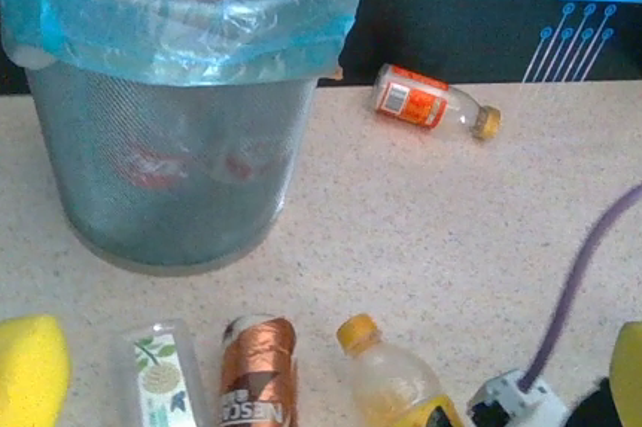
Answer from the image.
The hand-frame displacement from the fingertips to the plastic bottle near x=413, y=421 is 4.9 cm right, 25.6 cm down and 17.9 cm forward.
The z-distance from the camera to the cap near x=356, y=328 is 44.4 cm.
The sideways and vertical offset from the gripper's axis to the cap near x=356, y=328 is 1.5 cm right and 25.9 cm down.
